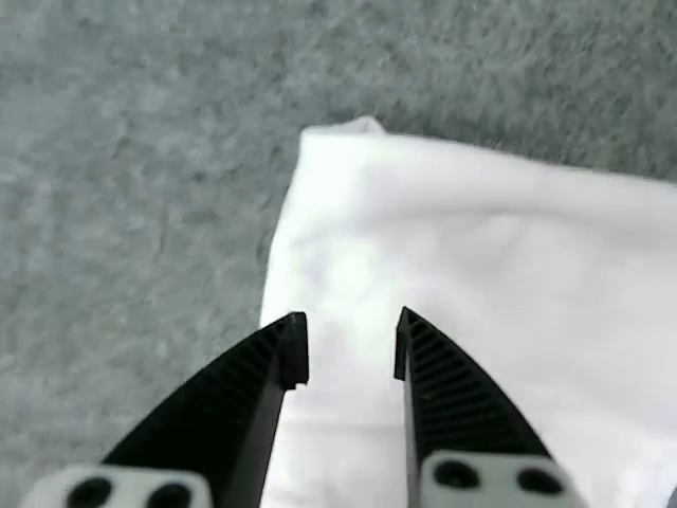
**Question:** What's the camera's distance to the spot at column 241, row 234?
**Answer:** ~178 mm

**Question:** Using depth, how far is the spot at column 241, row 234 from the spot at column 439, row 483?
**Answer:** ~122 mm

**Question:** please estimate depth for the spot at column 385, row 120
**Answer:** ~160 mm

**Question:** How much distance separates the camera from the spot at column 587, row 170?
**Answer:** ~163 mm

